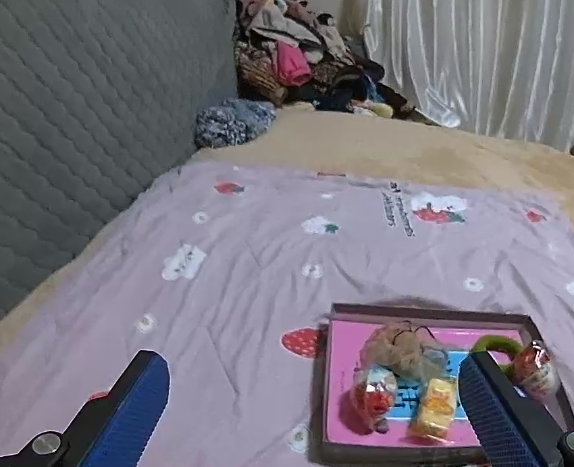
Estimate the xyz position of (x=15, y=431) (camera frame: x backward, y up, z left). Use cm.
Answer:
(-35.2, -21.4, 30.6)

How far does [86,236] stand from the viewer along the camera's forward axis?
764 mm

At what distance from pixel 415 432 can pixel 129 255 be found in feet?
1.716

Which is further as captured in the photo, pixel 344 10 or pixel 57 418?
pixel 344 10

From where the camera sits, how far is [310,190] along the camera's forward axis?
94.3 cm

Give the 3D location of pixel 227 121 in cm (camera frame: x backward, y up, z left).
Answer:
(-131.6, 36.3, 19.7)

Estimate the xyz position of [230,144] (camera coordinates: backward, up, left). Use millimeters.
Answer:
(-1282, 276, 178)

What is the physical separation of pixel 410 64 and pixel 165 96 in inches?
68.72

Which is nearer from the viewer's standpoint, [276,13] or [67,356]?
[67,356]

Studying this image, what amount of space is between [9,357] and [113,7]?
787mm

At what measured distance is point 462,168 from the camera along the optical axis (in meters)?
1.180

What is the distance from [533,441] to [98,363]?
0.503 meters

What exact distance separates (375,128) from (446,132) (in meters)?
0.300

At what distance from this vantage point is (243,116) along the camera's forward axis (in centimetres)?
136.5

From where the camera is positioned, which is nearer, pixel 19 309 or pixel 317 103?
pixel 19 309

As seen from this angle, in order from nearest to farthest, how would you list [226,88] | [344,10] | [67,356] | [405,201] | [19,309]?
[67,356] < [19,309] < [405,201] < [226,88] < [344,10]

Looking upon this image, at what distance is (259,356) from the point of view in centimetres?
51.0

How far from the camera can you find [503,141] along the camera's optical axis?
151.8cm

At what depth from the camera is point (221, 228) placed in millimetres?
766

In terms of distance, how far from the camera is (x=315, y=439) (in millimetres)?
409

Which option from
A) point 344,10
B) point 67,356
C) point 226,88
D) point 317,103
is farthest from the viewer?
point 344,10

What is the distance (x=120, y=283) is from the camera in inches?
23.91

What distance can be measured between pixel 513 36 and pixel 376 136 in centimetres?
168.4
